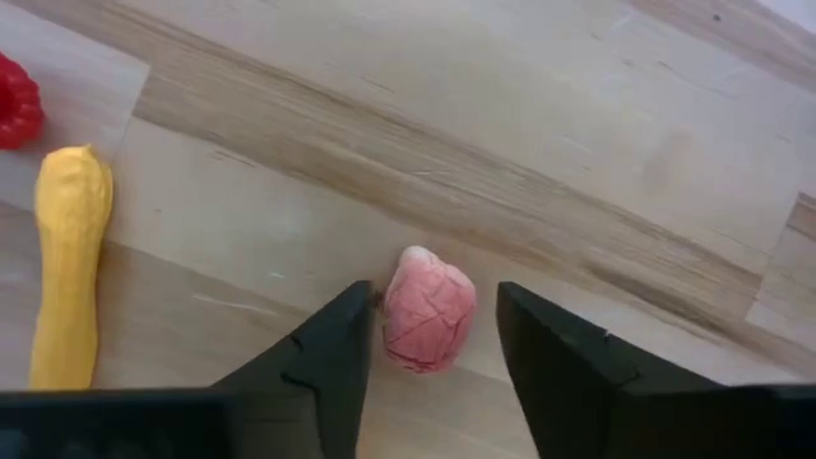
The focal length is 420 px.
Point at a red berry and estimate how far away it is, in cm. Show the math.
Pixel: (19, 103)
Opposite edges: (22, 68), (22, 147)
Apparent span = 147 - 68 = 79 px
Physical span ≈ 1.7 cm
Distance from the camera = focal length × physical span / apparent span = 420 × 1.7 / 79 = 9.0 cm
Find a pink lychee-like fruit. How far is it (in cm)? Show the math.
Pixel: (429, 324)
Opposite edges: (404, 367), (447, 264)
Apparent span = √((447 - 404)² + (367 - 264)²) = 112 px
Physical span ≈ 2.7 cm
Distance from the camera = focal length × physical span / apparent span = 420 × 2.7 / 112 = 10.1 cm
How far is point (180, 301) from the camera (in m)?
0.106
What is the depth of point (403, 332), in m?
0.098
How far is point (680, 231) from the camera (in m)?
0.122
